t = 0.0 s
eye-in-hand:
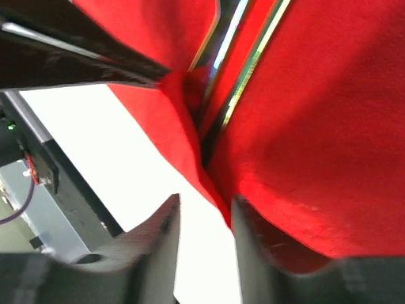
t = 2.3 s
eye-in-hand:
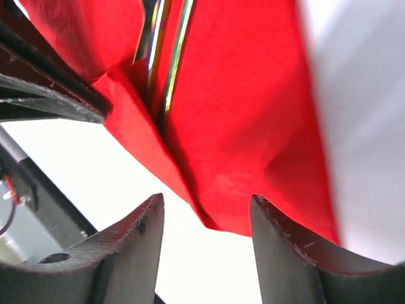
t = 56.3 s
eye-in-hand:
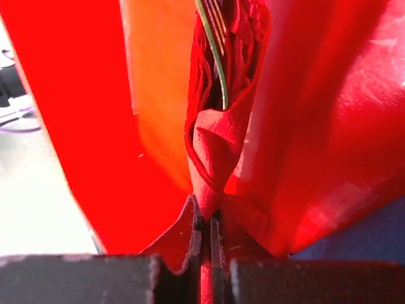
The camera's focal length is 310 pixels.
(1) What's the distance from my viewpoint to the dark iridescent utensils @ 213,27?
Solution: around 9.6 centimeters
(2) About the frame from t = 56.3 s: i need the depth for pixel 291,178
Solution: around 14.7 centimeters
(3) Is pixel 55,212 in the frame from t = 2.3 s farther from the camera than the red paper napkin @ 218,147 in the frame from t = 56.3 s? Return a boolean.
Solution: true
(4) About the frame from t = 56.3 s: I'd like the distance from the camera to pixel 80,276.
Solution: around 3.3 centimeters
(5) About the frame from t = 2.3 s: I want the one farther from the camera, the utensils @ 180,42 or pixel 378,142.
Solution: the utensils @ 180,42
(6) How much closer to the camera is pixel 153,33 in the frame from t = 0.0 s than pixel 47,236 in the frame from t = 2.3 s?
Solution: 35.3 centimeters
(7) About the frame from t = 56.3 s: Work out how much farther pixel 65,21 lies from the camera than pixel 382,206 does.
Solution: around 9.1 centimeters
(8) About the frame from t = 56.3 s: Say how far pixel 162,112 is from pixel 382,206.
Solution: around 16.7 centimeters
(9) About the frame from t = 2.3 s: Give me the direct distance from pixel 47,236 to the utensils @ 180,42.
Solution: around 49.8 centimeters
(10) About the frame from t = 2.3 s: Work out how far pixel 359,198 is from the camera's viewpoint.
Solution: around 13.1 centimeters
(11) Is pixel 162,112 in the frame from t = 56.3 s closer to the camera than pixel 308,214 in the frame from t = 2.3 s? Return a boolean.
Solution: false
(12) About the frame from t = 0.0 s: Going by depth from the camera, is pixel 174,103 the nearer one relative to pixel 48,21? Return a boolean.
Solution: false
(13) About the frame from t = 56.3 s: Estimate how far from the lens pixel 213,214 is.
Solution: around 11.2 centimeters
